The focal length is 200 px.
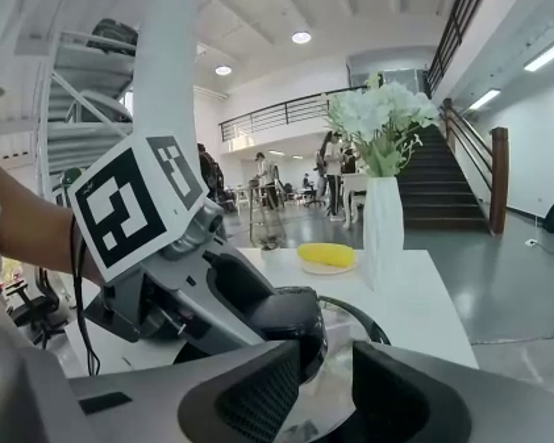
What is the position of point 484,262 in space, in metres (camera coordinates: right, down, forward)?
(1.774, 0.315, 1.108)

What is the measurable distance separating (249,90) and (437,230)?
7313 millimetres

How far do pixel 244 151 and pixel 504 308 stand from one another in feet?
25.03

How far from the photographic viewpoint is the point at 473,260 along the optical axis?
1.19 meters

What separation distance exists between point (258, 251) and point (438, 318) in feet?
1.88

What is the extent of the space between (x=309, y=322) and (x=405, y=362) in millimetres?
109

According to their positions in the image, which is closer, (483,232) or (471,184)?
(483,232)

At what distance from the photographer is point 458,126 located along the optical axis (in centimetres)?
251.8

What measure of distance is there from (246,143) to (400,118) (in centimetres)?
740.4

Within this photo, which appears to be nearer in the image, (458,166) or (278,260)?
(278,260)

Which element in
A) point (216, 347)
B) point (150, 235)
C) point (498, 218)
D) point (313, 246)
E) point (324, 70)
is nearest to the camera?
point (150, 235)

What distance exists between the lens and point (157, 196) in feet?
0.35

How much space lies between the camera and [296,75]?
239.05 inches

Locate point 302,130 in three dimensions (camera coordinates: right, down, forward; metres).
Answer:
(0.736, -3.029, 6.410)

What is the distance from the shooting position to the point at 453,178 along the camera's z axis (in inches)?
92.01

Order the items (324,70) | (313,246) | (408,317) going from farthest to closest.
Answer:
(324,70) > (313,246) > (408,317)

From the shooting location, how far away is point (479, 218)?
1714 millimetres

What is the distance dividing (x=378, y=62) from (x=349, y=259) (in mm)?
7787

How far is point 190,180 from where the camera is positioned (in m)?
0.15

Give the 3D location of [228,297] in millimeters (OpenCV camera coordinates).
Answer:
(-52, 77, 199)

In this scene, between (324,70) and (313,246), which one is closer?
(313,246)

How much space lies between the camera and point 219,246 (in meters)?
0.20

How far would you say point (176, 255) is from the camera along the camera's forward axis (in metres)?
0.13
